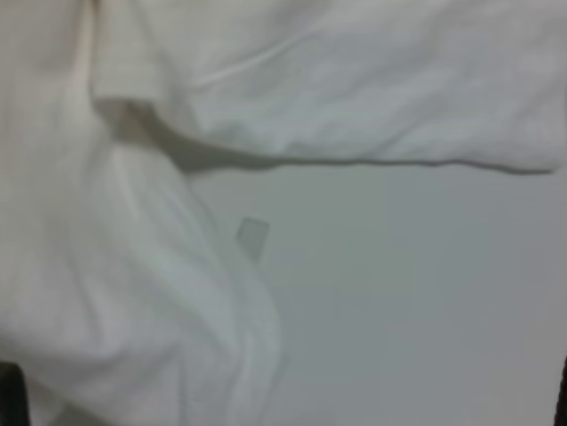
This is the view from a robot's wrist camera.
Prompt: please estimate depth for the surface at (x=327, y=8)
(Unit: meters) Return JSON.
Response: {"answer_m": 0.205}

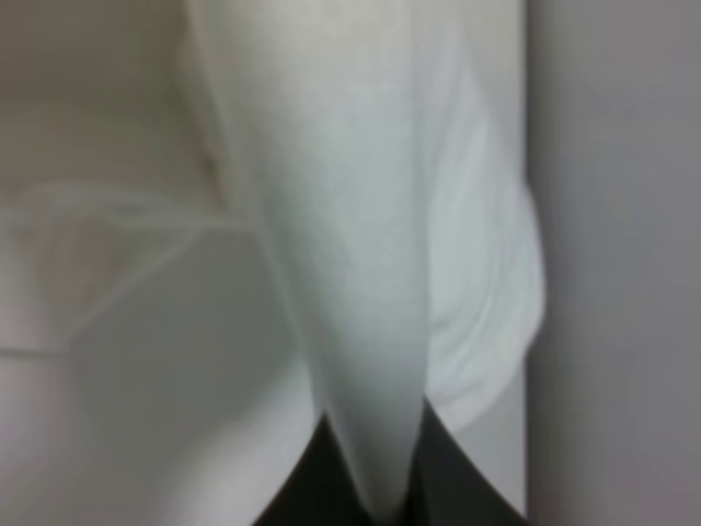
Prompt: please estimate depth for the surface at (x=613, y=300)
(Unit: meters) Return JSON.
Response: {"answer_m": 0.294}

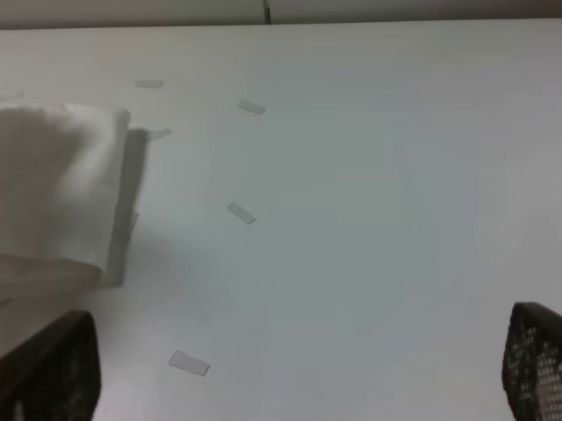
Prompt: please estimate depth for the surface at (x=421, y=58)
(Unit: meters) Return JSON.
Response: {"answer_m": 0.585}

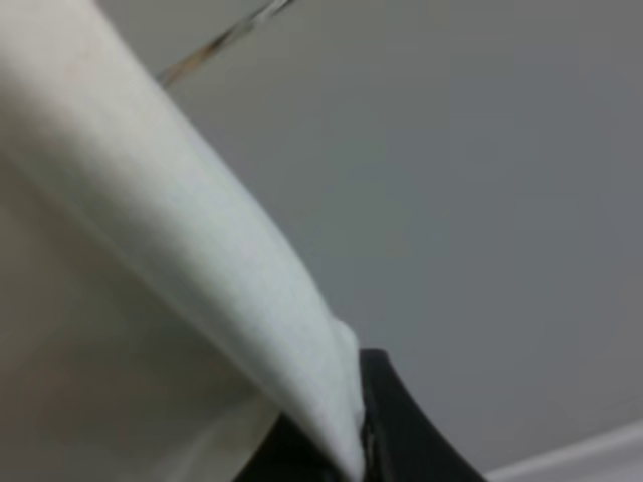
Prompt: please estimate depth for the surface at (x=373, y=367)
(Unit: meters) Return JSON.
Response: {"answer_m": 0.108}

